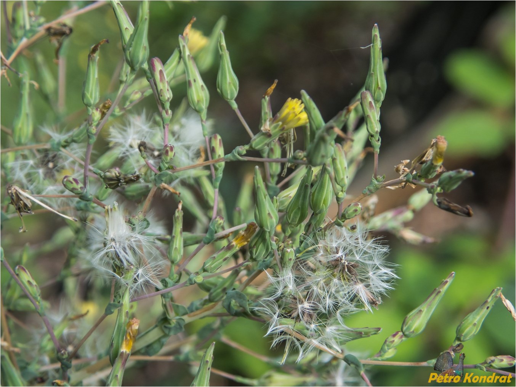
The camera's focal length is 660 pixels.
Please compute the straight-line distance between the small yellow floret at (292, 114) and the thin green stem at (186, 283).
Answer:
0.035 m
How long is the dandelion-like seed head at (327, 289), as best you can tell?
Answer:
0.026 m
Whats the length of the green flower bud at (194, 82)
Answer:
0.019 m
